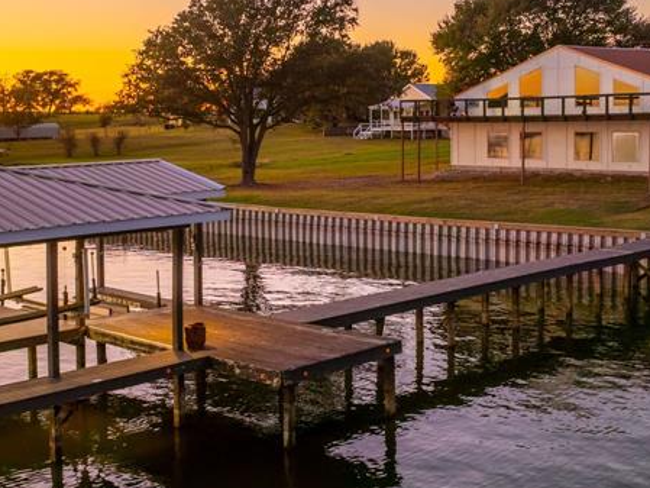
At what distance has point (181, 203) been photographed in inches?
795

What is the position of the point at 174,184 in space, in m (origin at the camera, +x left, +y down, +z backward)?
(3.96, -1.56, -25.82)

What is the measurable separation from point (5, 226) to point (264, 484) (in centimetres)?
675

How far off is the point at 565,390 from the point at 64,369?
1313 cm

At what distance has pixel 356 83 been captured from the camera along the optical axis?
6930 centimetres

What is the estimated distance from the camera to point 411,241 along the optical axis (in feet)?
157

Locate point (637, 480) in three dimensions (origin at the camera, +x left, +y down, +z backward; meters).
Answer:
(-5.69, 4.31, -18.88)

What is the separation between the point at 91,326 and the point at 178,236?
4938mm

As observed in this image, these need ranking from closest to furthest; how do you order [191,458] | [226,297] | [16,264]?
[191,458]
[226,297]
[16,264]

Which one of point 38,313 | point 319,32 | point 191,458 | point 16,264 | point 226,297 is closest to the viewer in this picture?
point 191,458

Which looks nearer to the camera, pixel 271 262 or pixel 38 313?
pixel 38 313

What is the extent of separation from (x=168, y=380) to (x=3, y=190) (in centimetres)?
826

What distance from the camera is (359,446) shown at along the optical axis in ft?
68.7

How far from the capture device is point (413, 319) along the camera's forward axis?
3332 centimetres

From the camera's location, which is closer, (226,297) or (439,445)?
(439,445)

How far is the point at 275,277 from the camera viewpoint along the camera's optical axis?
140ft

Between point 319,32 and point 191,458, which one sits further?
point 319,32

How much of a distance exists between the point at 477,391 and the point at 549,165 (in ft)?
131

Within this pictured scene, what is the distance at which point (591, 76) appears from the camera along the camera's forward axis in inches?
2386

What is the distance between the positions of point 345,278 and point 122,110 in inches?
1255

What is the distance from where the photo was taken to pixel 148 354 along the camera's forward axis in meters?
22.0

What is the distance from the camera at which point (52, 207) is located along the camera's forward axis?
60.9 ft

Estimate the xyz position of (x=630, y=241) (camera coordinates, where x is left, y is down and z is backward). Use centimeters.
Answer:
(-1222, -15, -4104)
